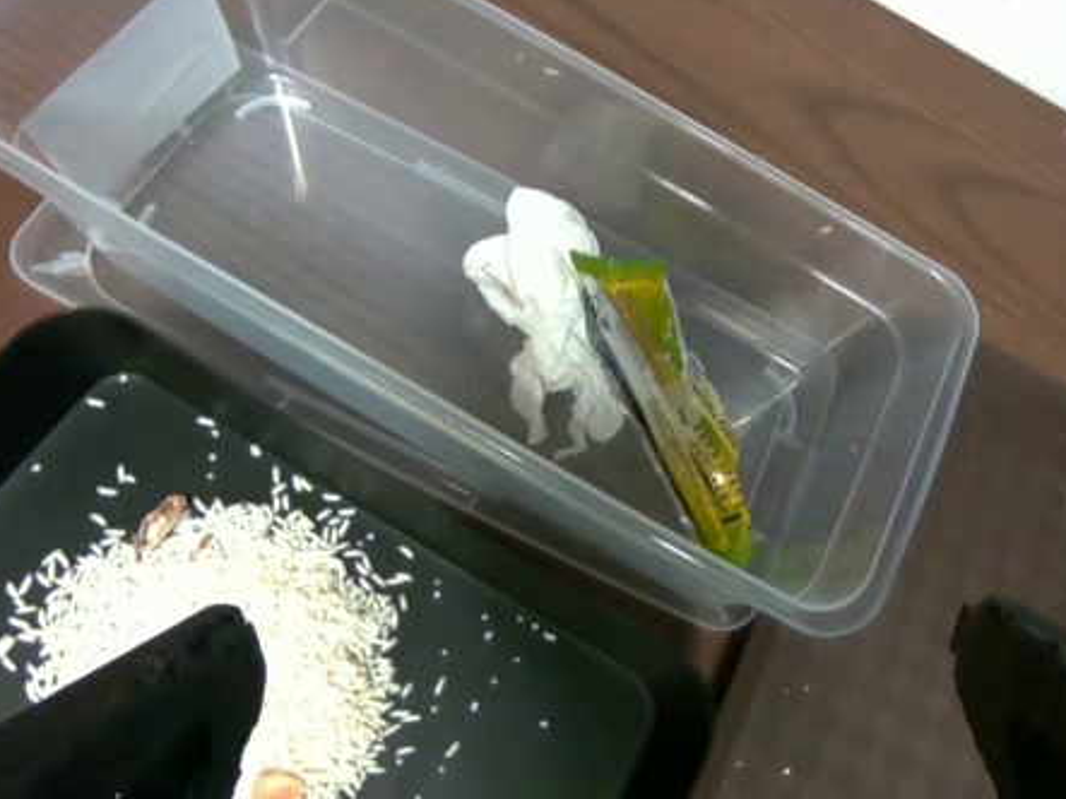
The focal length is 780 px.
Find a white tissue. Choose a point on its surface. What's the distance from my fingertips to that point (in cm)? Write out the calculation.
Where the fingertips would meet: at (594, 644), depth ≈ 9.5 cm
White tissue: at (518, 268), depth ≈ 31.1 cm
Ahead = object depth − fingertip depth = 31.1 − 9.5 = 21.6 cm
Right of the fingertips ≈ -3.2 cm
Down from the fingertips ≈ -7.3 cm
Straight-line distance = √(ahead² + right² + down²) = √(21.6² + (-3.2)² + (-7.3)²) = 23.0 cm
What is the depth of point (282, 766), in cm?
26.5
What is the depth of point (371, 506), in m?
0.300
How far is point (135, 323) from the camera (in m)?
0.283
